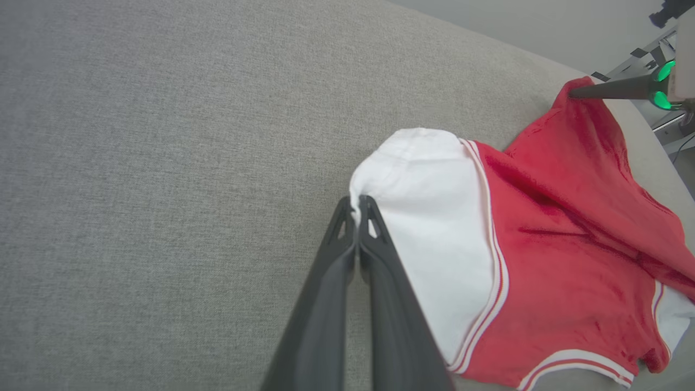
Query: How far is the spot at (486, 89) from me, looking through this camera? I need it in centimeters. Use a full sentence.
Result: In this image, the depth of the spot at (486, 89) is roughly 31.7cm.
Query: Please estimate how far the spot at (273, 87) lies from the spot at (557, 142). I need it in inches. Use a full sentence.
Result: The real-world distance between the spot at (273, 87) and the spot at (557, 142) is approximately 12.6in.
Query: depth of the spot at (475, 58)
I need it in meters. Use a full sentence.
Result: From the lens, the spot at (475, 58) is about 0.348m away.
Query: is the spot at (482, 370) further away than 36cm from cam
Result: no
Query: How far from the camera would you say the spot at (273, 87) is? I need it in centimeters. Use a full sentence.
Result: The camera sees the spot at (273, 87) at a depth of 22.1cm.
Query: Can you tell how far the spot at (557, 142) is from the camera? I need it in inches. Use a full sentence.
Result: The camera sees the spot at (557, 142) at a depth of 11.9in.
